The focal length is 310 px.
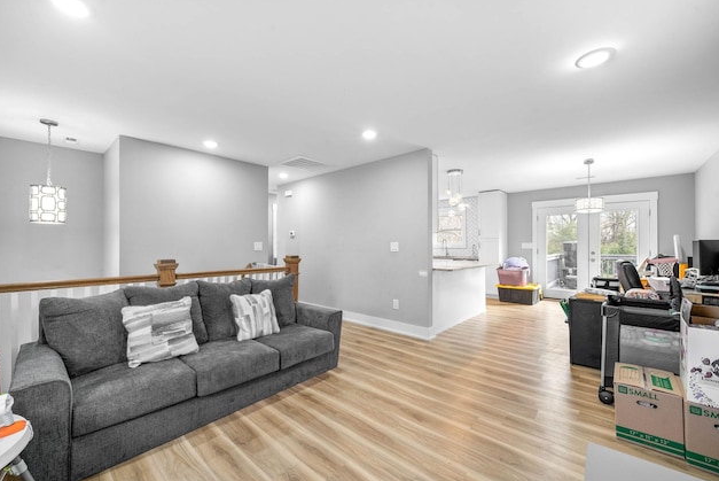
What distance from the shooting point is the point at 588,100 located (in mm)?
2772

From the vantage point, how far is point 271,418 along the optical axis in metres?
2.32

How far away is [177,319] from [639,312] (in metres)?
3.71

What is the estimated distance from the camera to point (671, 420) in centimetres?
190

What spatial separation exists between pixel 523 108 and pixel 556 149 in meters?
1.72

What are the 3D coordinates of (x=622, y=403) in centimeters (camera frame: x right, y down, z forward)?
(176, 109, 205)

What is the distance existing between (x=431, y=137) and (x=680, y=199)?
17.2 ft

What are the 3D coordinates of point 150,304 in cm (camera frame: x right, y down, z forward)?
(-164, 51, 246)

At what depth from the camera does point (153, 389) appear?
1.96 metres

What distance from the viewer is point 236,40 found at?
201cm

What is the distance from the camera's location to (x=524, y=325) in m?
4.89

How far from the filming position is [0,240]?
3.82 m

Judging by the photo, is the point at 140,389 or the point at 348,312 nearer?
the point at 140,389

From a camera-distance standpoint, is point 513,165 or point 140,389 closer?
point 140,389

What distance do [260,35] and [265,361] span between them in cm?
232

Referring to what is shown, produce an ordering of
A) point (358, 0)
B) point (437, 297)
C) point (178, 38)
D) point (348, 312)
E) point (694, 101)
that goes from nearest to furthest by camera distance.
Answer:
point (358, 0) → point (178, 38) → point (694, 101) → point (437, 297) → point (348, 312)

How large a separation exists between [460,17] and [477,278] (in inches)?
183

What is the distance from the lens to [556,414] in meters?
2.34

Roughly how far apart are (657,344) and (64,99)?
5499 millimetres

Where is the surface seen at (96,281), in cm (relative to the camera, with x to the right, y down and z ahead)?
(-214, 34, 254)

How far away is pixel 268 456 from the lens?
1924mm

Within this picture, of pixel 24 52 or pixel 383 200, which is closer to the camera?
pixel 24 52

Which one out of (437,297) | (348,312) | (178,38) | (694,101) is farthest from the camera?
(348,312)
